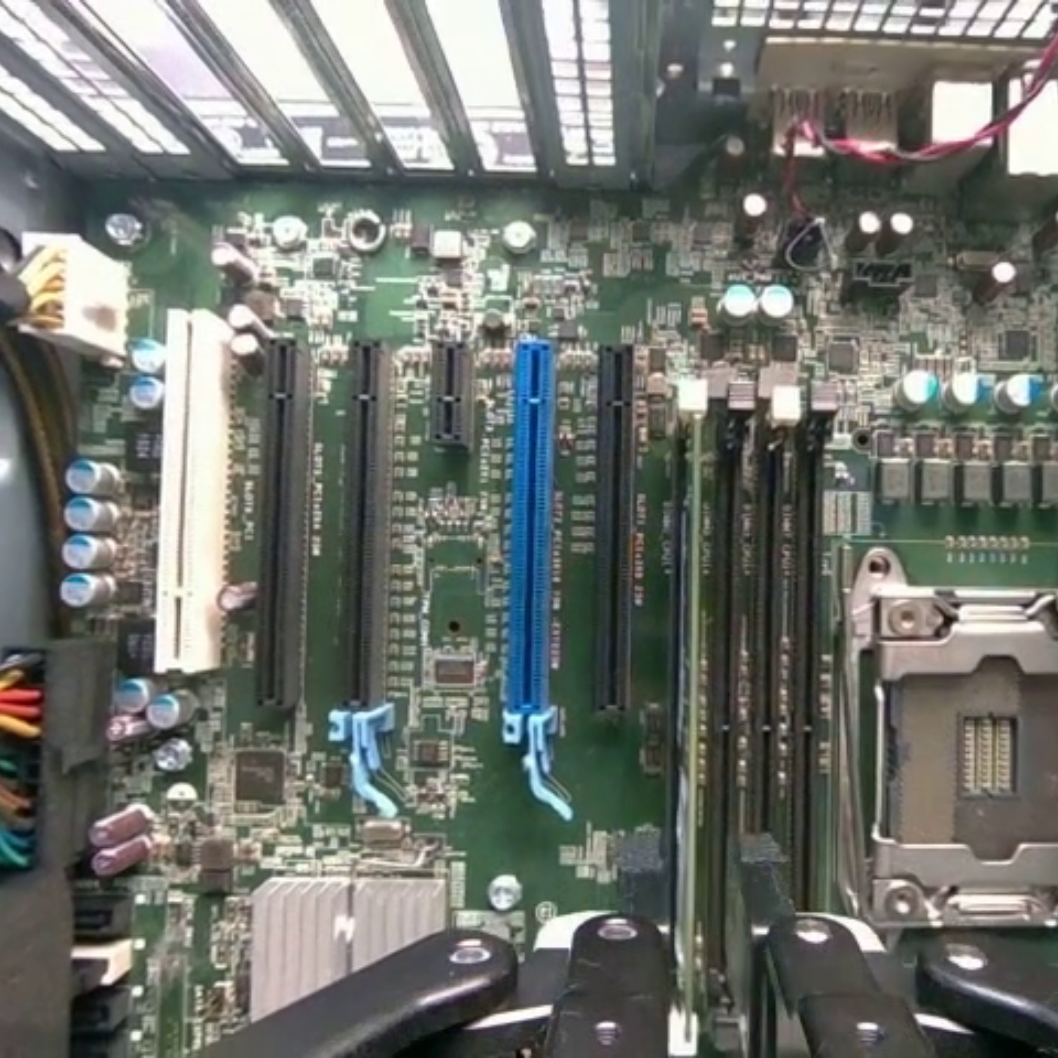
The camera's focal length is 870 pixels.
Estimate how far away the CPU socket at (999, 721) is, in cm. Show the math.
Physical size ≈ 8.6 cm
Edge pixels: (991, 588), (1013, 927)
Apparent size = √((1013 − 991)² + (927 − 588)²) = 340 px
Depth = focal length × physical size / apparent size = 870 × 8.6 / 340 = 22.0 cm
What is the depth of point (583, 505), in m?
0.224
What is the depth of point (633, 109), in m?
0.188
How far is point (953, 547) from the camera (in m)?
0.226
